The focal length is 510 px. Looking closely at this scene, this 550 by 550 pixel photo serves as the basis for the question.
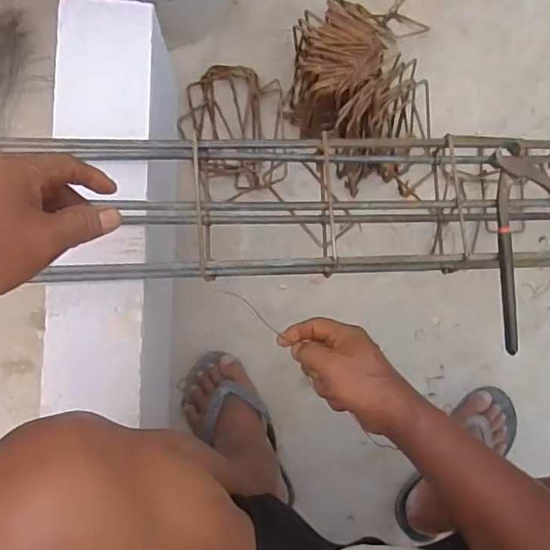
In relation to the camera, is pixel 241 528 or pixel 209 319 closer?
pixel 241 528

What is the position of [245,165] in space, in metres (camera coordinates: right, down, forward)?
(-0.041, -0.167, 0.819)

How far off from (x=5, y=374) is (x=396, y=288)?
1.966 feet

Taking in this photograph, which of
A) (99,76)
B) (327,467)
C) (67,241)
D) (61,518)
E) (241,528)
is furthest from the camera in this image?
(327,467)

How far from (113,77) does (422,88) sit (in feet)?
1.363

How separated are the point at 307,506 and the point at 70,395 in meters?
0.418

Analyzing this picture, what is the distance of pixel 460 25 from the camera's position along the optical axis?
0.918 metres

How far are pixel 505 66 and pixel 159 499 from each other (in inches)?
36.38

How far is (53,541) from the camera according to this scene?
0.889 feet

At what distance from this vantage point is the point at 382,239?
0.826m

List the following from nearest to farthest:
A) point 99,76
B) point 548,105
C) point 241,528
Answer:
point 241,528 → point 99,76 → point 548,105

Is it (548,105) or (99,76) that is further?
(548,105)

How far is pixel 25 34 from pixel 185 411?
1.947 feet

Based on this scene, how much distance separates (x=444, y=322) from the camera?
80.5 cm

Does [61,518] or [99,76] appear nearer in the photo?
[61,518]

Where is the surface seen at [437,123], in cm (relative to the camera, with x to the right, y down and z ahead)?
(27.7, -25.3, 86.5)

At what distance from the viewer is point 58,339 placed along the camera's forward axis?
22.45 inches

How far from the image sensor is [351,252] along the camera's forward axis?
81.4cm

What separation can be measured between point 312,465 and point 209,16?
72.7cm

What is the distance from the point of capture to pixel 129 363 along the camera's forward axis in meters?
0.574

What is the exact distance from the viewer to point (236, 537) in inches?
14.00

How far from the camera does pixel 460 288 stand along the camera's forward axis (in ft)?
2.648

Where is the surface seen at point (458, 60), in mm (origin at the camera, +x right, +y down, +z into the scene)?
(329, -377, 911)
